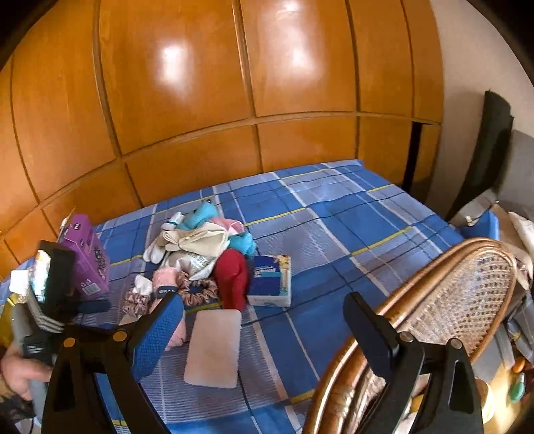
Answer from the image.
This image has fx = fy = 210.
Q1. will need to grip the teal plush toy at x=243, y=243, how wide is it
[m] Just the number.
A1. 0.042

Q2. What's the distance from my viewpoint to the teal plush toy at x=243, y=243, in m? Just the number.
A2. 0.306

